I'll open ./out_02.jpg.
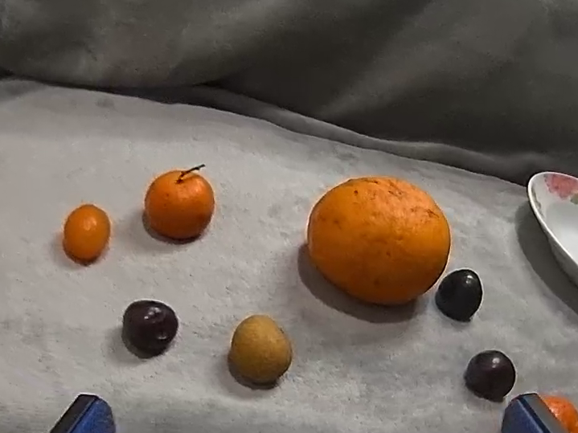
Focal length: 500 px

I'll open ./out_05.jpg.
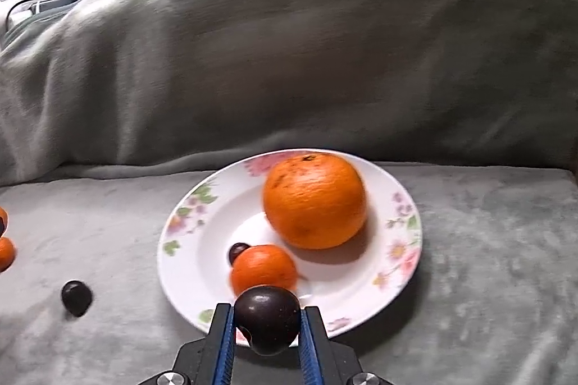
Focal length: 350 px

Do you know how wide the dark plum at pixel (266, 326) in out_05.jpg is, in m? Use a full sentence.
To fit around the dark plum at pixel (266, 326) in out_05.jpg, the fingers should spread 0.022 m.
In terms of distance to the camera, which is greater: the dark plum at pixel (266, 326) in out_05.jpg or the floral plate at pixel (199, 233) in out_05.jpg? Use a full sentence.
In terms of distance to the camera, between the dark plum at pixel (266, 326) in out_05.jpg and the floral plate at pixel (199, 233) in out_05.jpg the larger belongs to the floral plate.
